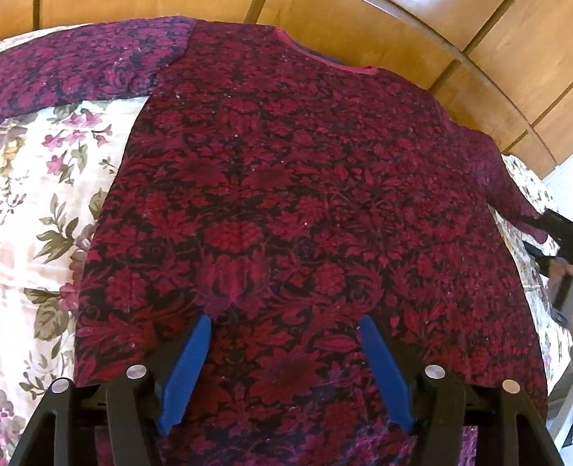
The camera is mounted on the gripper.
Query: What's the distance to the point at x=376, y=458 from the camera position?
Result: 9.9 centimeters
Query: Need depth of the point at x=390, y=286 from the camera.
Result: 16.0 centimeters
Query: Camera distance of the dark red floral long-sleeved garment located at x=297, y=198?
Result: 17.0 centimeters
